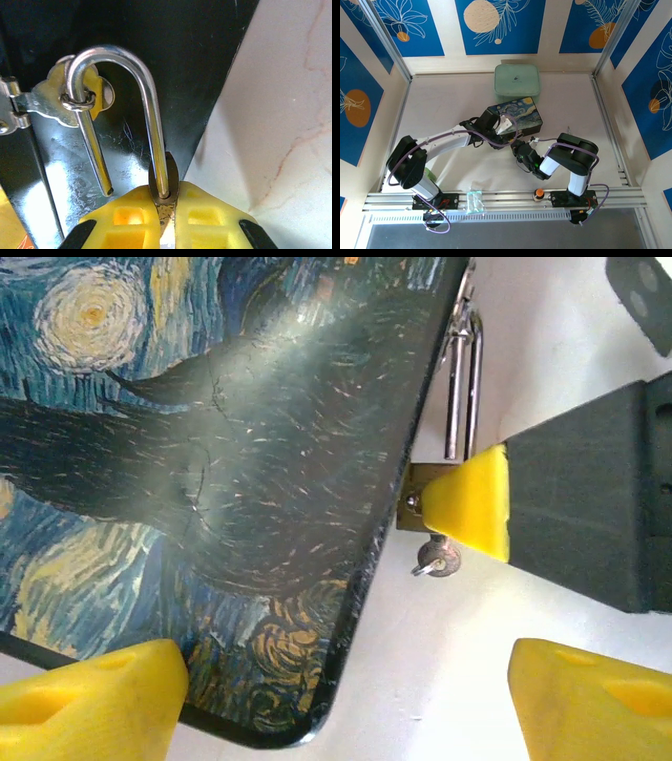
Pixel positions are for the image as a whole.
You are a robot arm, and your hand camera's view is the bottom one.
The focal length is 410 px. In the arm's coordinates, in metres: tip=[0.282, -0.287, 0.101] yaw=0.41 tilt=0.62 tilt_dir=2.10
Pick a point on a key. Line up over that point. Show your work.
Key: at (435, 561)
Where the gripper would land: (343, 662)
Gap right in the picture ≈ 0.032 m
Gap up in the picture ≈ 0.026 m
Picture right, in the arm's axes = (cos(yaw), sin(yaw)) = (cos(0.41), sin(0.41)) = (0.917, 0.399)
Picture up, in the arm's axes = (-sin(yaw), cos(yaw)) = (-0.399, 0.917)
Move = gap right × picture right + gap up × picture up = 0.032 × (0.917, 0.399) + 0.026 × (-0.399, 0.917) = (0.019, 0.037) m
Target = tip + move = (0.282, -0.287) + (0.019, 0.037) = (0.301, -0.250) m
Length of the move = √(0.019² + 0.037²) = 0.042 m
Lined up already (within 0.02 m)? 0.042 ≥ 0.02, so no
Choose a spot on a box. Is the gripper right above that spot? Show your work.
Box: at (210, 467)
Where the gripper would land: (343, 662)
Gap right in the picture ≈ -0.030 m
Gap up in the picture ≈ 0.046 m
Picture right, in the arm's axes = (cos(yaw), sin(yaw)) = (cos(0.41), sin(0.41)) = (0.917, 0.399)
Picture up, in the arm's axes = (-sin(yaw), cos(yaw)) = (-0.399, 0.917)
Move = gap right × picture right + gap up × picture up = -0.030 × (0.917, 0.399) + 0.046 × (-0.399, 0.917) = (-0.046, 0.030) m
Target = tip + move = (0.282, -0.287) + (-0.046, 0.030) = (0.236, -0.257) m
Length of the move = √((-0.046)² + 0.030²) = 0.055 m
Lined up (within 0.02 m)? 0.055 ≥ 0.02, so no
